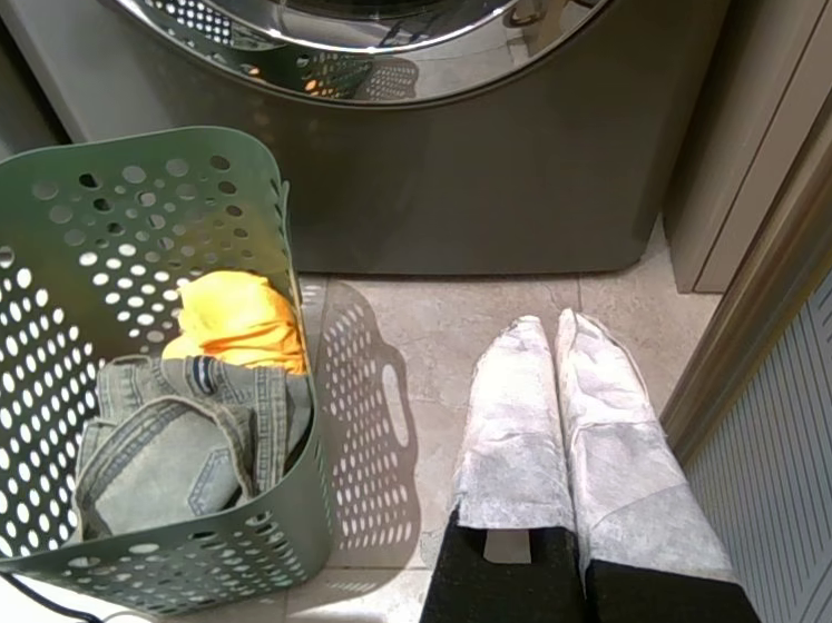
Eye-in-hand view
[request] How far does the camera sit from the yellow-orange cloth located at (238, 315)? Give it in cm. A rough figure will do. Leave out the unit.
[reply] 76
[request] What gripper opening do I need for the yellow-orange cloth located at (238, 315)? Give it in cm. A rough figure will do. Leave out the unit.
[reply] 12
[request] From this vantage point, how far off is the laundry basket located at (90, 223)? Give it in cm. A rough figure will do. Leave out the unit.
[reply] 70
